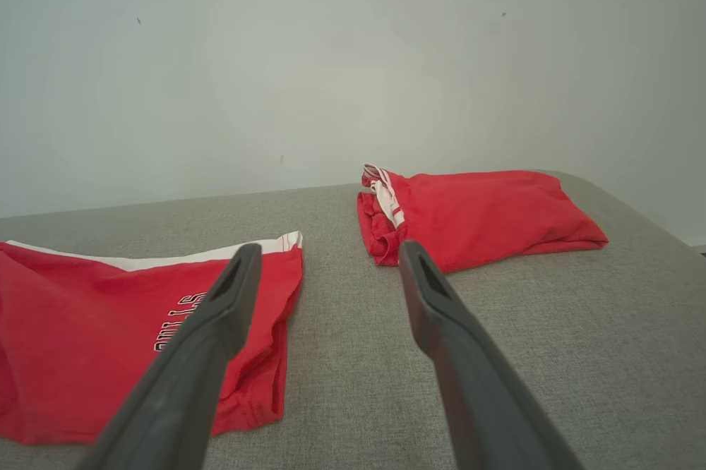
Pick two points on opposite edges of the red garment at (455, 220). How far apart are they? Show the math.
Real size ≈ 21.6 cm
Endpoints: (358, 216), (597, 226)
Size in the image = √((597 − 358)² + (226 − 216)²) = 239 px
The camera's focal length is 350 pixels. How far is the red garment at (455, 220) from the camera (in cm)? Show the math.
Distance from the camera = focal length × real size / size in the image = 350 × 21.6 / 239 = 31.6 cm
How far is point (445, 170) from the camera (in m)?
0.61
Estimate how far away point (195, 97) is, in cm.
55.5
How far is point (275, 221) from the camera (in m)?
0.38
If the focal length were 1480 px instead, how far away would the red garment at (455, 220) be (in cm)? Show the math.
Distance from the camera = focal length × real size / size in the image = 1480 × 21.6 / 239 = 133.8 cm
